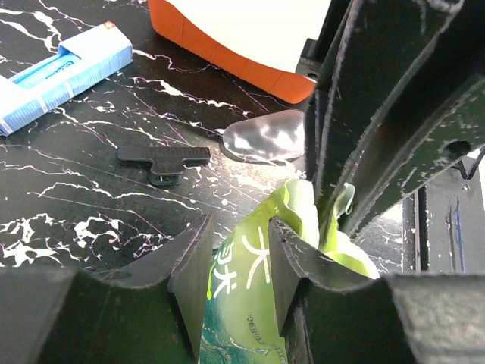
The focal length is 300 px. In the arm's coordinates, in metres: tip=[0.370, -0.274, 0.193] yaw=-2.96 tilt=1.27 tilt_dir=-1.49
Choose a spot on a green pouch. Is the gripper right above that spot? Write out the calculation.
Green pouch: at (239, 330)
Where the gripper would land: (229, 231)
Offset right in the image ≈ 0.009 m
Offset up in the image ≈ -0.051 m
Image right, in the arm's axes = (cos(yaw), sin(yaw)) = (cos(-2.96), sin(-2.96)) = (-0.984, -0.181)
Image up, in the arm's axes = (-sin(yaw), cos(yaw)) = (0.181, -0.984)
Move = offset right × image right + offset up × image up = 0.009 × (-0.984, -0.181) + (-0.051) × (0.181, -0.984) = (-0.018, 0.049) m
New position = tip + move = (0.370, -0.274) + (-0.018, 0.049) = (0.352, -0.225) m
Distance to move = √((-0.018)² + 0.049²) = 0.052 m
Lined up (within 0.02 m)? 0.052 ≥ 0.02, so no
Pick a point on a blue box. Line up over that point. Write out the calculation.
Blue box: at (93, 54)
Where the gripper would land: (229, 231)
Offset right in the image ≈ -0.124 m
Offset up in the image ≈ 0.204 m
Image right, in the arm's axes = (cos(yaw), sin(yaw)) = (cos(-2.96), sin(-2.96)) = (-0.984, -0.181)
Image up, in the arm's axes = (-sin(yaw), cos(yaw)) = (0.181, -0.984)
Move = offset right × image right + offset up × image up = -0.124 × (-0.984, -0.181) + 0.204 × (0.181, -0.984) = (0.159, -0.178) m
New position = tip + move = (0.370, -0.274) + (0.159, -0.178) = (0.529, -0.452) m
Distance to move = √(0.159² + (-0.178)²) = 0.239 m
Lined up already (within 0.02 m)? 0.239 ≥ 0.02, so no
